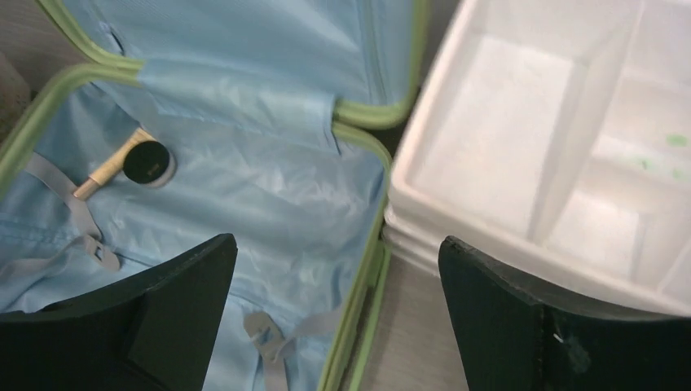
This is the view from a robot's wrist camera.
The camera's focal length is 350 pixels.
> Which of the gripper's sides, right or left, faces the beige tube from the wrist camera's view?
left
> Pushing the beige tube leftward: does that bring it nearer the image centre?
no
